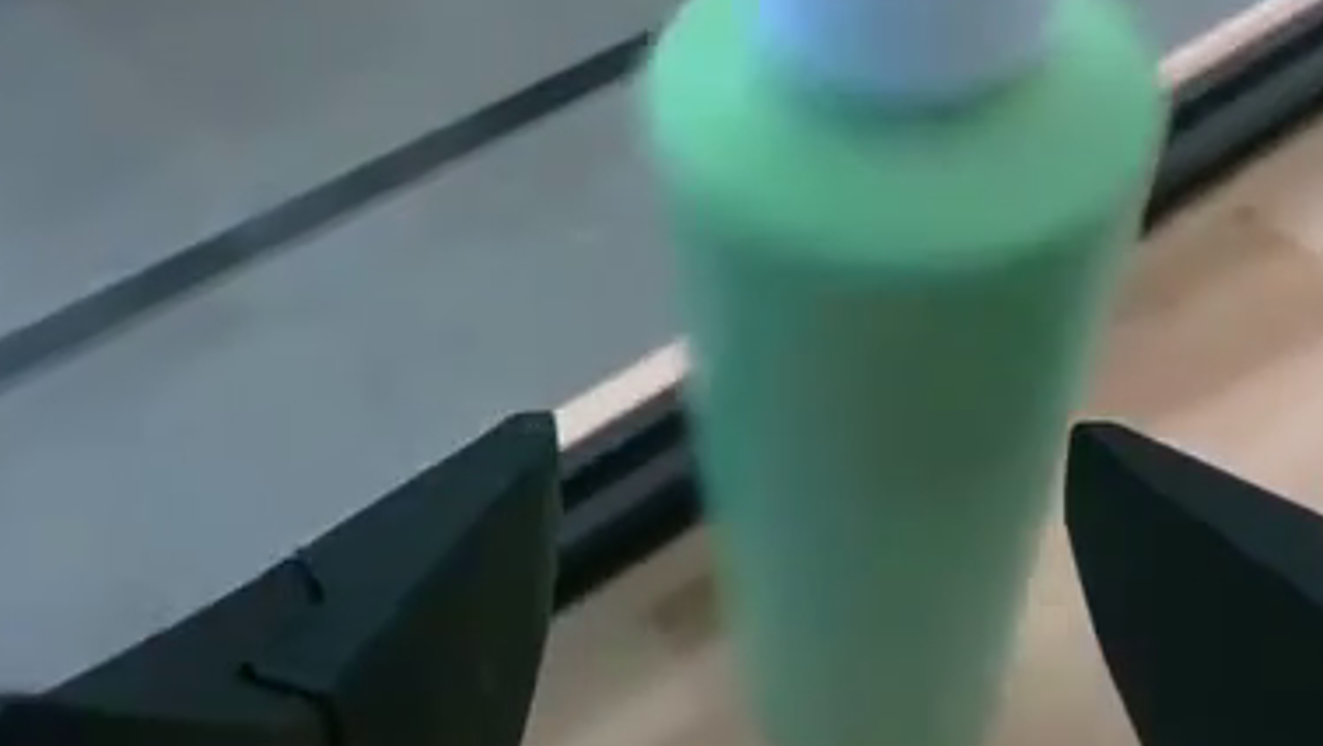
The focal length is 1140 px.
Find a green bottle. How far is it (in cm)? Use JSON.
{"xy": [901, 92], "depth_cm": 9.6}
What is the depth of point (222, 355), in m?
1.40
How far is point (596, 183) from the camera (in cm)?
154.7
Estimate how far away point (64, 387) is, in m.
1.39
